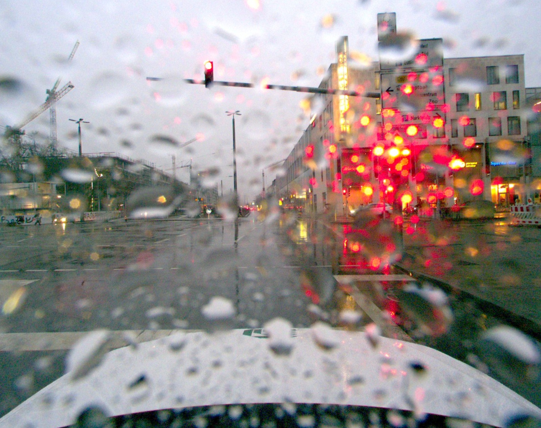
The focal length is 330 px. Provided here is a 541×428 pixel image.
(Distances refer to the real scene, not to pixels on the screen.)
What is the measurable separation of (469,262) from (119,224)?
41.3 m

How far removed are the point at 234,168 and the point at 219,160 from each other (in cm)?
637

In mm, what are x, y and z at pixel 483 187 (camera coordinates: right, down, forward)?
(31087, -3906, 48097)

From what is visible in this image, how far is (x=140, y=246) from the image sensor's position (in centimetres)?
1255

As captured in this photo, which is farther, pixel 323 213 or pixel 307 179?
pixel 307 179

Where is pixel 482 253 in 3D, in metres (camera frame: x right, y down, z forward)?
(5.70, 1.03, 8.91)

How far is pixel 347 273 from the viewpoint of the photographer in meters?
7.24

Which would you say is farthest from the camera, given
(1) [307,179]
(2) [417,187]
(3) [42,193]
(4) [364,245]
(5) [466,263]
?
(3) [42,193]

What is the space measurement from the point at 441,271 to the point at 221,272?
475 cm

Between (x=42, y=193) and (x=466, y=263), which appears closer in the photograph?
(x=466, y=263)

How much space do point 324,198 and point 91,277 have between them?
51393mm

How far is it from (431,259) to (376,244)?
11.0 feet

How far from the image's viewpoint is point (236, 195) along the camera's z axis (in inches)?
1808

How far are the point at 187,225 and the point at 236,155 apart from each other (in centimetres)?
1281

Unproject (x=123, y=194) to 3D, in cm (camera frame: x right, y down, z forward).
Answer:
(-2654, -357, 5825)

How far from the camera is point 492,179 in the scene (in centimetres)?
4478

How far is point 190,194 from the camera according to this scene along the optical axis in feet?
128

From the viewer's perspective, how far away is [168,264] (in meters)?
8.50

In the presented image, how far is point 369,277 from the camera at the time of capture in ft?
22.2

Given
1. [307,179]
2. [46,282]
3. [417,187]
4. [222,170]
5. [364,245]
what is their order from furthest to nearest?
[307,179] → [417,187] → [222,170] → [364,245] → [46,282]

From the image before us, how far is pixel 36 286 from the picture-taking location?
6461mm

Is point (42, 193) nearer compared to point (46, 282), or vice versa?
point (46, 282)

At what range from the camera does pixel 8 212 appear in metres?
65.7
